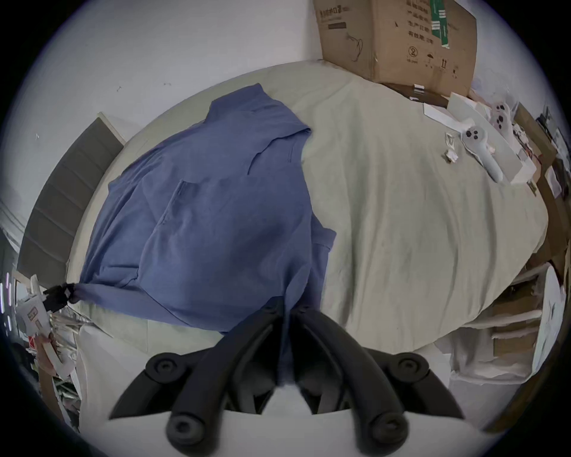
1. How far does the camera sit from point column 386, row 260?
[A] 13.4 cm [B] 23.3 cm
A
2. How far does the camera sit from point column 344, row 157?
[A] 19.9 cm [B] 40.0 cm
A
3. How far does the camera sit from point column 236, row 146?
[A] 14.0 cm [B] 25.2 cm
B
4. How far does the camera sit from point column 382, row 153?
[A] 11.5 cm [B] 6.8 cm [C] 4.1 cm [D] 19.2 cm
D
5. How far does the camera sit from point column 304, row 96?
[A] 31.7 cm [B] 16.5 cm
A
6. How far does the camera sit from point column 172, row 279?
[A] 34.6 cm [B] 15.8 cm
B
